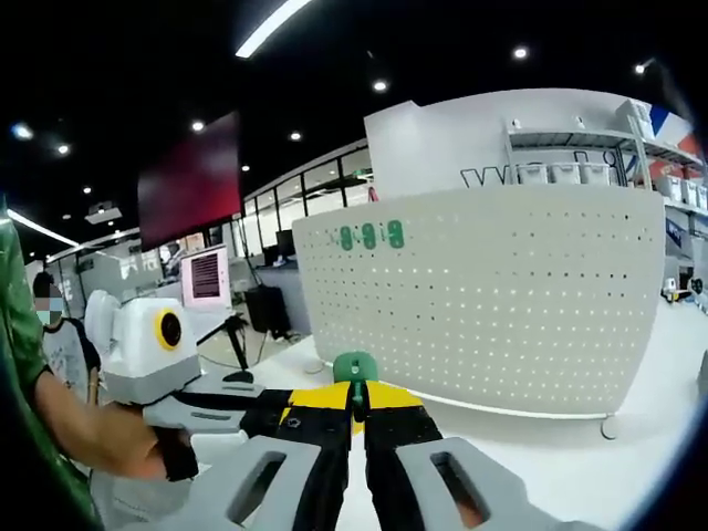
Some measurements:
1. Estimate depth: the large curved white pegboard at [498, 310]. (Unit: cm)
Estimated at 28.7 cm.
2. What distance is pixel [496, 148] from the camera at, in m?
1.978 m or so.
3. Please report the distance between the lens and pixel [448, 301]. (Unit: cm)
I'd say 33.5 cm.
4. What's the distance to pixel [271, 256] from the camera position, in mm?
It's roughly 2875 mm from the lens.
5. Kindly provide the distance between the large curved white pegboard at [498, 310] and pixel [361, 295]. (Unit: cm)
Approximately 24.7 cm.
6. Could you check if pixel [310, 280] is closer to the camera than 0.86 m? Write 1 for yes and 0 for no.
1
